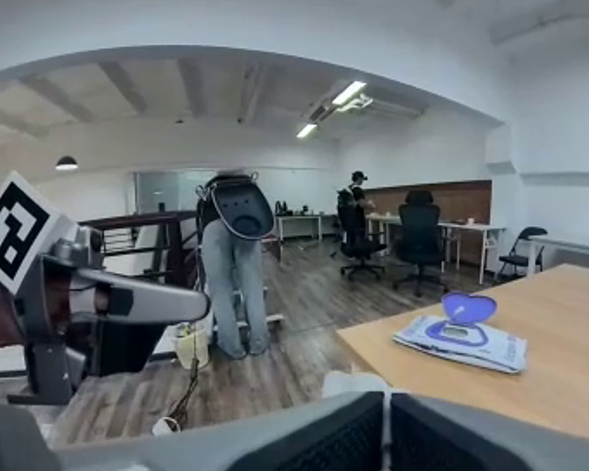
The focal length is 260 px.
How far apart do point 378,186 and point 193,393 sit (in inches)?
216.03

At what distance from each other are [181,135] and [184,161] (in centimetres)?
59.4

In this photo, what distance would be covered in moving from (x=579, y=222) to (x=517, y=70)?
2.22 m

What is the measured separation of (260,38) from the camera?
1.79 meters

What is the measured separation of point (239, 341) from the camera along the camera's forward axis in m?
1.86

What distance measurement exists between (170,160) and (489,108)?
20.500ft

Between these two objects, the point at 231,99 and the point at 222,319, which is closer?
the point at 222,319

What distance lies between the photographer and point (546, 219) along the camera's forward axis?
7.155 ft

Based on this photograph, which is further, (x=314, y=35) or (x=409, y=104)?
(x=409, y=104)

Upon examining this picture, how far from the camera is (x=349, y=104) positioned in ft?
14.21

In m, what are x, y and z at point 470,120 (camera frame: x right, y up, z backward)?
(2.570, 1.910, -3.282)

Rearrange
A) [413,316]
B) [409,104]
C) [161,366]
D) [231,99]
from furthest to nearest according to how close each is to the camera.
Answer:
[231,99], [409,104], [161,366], [413,316]

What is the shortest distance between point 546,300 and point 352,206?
2.90 meters

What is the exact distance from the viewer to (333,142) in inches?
239.25

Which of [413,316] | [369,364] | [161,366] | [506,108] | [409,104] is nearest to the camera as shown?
[369,364]

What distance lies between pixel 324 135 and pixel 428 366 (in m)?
6.28

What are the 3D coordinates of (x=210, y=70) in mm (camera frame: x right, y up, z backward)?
(-1707, 3012, -4710)

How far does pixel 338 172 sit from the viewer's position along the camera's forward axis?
6.14 m

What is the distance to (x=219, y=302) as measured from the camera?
177.9 cm

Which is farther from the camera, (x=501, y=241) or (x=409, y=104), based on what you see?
(x=409, y=104)

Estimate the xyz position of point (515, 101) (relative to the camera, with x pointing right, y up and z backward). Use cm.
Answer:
(269.1, 191.0, -242.1)

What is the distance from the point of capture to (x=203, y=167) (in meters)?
6.29

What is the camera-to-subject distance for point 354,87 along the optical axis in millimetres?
3713
